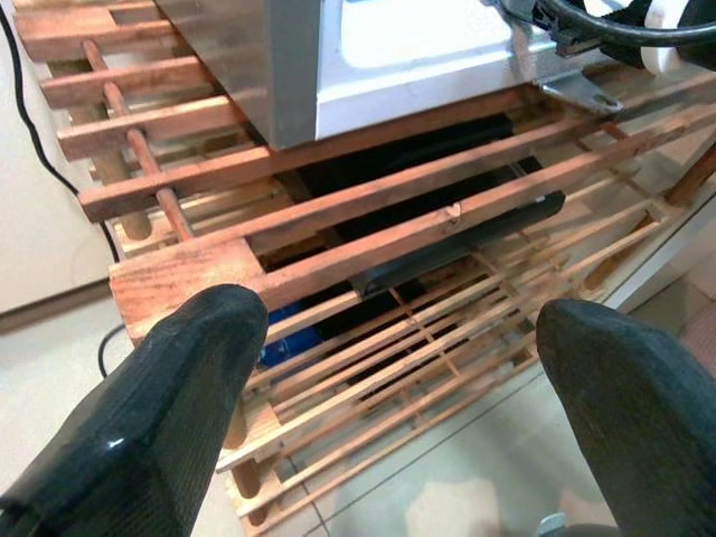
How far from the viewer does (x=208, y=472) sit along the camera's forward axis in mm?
78

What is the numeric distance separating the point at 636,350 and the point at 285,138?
172 mm

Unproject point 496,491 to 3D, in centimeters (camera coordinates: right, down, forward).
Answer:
(22.4, 37.3, 75.0)

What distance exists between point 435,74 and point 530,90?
9.9 cm

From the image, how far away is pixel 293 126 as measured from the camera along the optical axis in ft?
0.66

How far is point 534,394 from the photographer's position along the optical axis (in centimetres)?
85.4

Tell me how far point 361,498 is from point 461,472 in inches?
6.85

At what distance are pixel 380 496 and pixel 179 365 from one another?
0.75m

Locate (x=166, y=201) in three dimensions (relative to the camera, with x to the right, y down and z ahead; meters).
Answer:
(-0.085, -0.029, 0.196)

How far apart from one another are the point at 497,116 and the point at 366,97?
0.411 ft

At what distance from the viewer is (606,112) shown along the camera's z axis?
27.2 cm

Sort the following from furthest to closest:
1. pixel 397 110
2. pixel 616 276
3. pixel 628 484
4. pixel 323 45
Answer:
pixel 616 276 > pixel 397 110 > pixel 323 45 > pixel 628 484

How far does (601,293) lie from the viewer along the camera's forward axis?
70.0 cm

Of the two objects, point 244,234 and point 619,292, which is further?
point 619,292

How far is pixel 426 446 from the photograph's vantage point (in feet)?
2.56

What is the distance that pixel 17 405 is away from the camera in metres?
0.71

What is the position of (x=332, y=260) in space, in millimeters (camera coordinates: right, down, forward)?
(-12, -3, 189)

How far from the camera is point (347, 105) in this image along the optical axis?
0.20m

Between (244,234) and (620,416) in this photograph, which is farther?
(244,234)

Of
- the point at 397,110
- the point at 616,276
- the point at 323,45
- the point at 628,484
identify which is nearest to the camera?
the point at 628,484

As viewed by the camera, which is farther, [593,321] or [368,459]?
[368,459]

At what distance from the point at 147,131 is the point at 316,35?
0.369 feet

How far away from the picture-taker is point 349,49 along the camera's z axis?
189 millimetres
